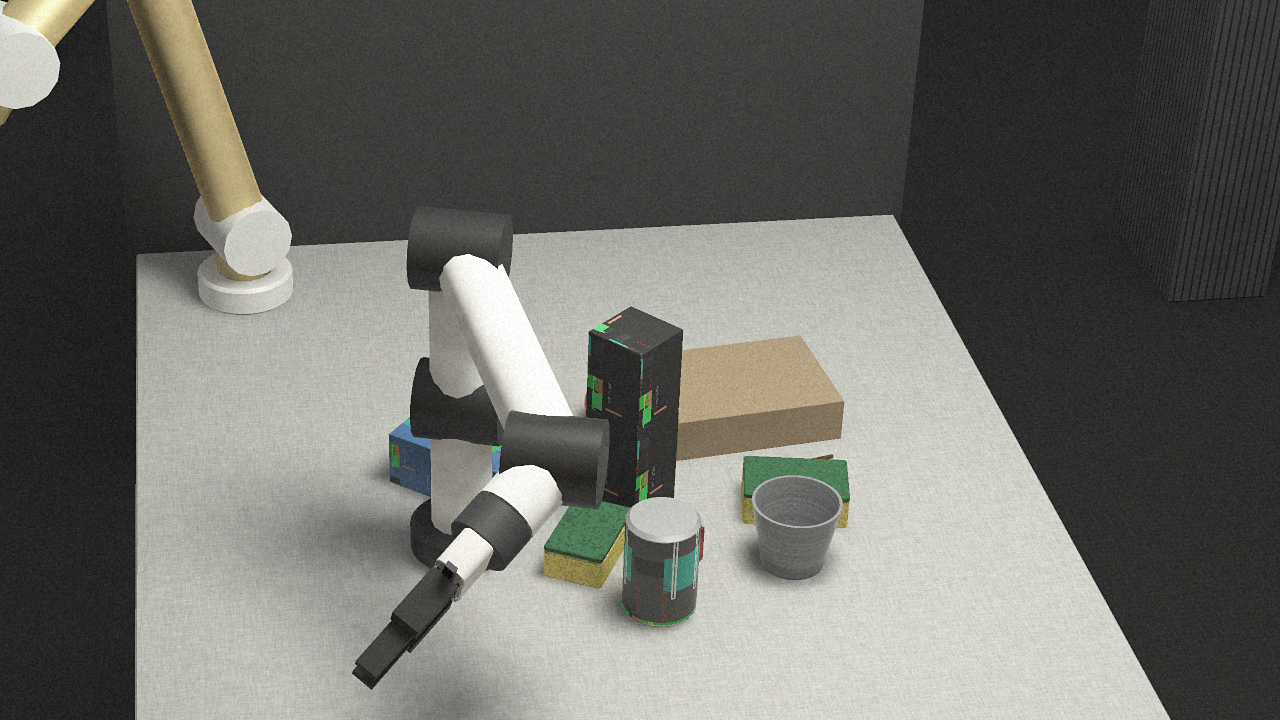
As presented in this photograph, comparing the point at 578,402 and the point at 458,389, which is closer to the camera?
the point at 458,389

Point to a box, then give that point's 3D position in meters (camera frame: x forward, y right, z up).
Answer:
[636,402], at (2.411, -0.004, -0.043)

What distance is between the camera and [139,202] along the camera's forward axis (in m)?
2.90

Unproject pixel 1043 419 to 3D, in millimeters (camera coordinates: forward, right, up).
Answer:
(3806, 643, -95)

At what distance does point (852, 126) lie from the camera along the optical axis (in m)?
3.02

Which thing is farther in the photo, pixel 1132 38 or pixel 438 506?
pixel 1132 38

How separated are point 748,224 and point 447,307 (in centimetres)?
86.5

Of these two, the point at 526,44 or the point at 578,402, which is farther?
the point at 526,44

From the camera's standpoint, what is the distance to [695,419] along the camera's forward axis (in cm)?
257.5

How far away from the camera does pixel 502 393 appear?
214.1 cm

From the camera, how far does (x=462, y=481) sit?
2371mm

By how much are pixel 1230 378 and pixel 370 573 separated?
1.98 m

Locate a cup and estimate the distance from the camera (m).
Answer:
(795,524), 2.465 m

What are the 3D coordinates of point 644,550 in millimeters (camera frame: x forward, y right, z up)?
(2300, 4, -183)

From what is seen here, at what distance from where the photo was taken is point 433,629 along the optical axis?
7.654 ft

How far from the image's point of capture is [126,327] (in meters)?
3.94

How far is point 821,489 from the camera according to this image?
2440mm

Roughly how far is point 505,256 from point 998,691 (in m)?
0.63

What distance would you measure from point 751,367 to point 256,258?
0.60 meters
